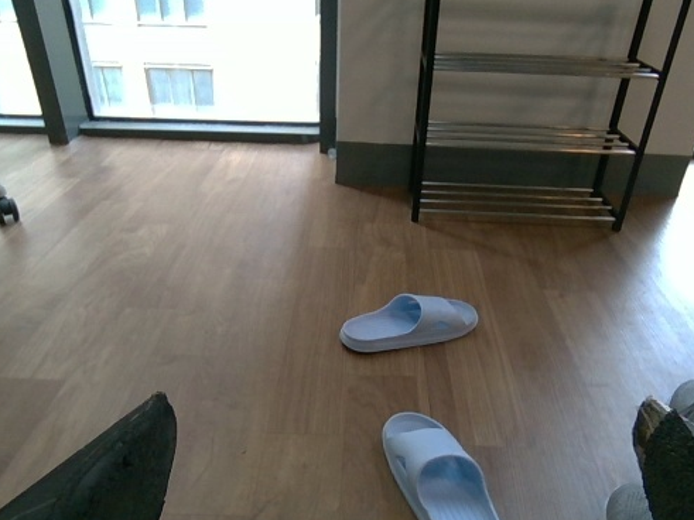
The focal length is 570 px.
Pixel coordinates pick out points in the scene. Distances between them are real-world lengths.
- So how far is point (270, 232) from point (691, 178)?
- 121.1 cm
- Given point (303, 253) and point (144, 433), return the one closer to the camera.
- point (144, 433)
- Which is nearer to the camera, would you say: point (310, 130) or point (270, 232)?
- point (270, 232)
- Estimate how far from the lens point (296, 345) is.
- 91.4 cm
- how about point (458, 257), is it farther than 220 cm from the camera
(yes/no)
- no
